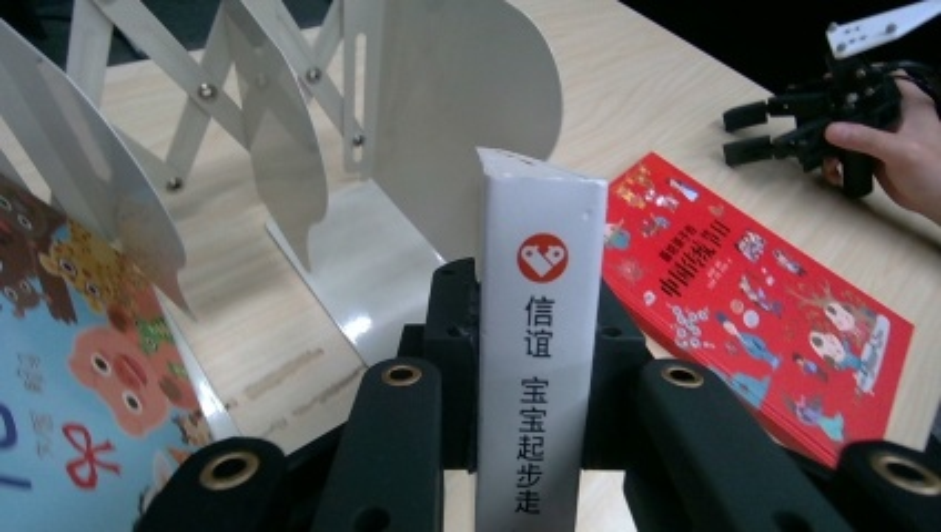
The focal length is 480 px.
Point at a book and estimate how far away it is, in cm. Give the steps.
Location: (544, 202)
Opposite edges: (481, 339), (594, 341)
Span in the image = sqrt((594 - 481)**2 + (341 - 339)**2) = 113 px
True span ~ 1.7 cm
Distance = focal length * true span / span in the image = 480 * 1.7 / 113 = 7.2 cm
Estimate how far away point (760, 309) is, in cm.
34.7
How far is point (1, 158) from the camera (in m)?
0.196
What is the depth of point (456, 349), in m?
0.078
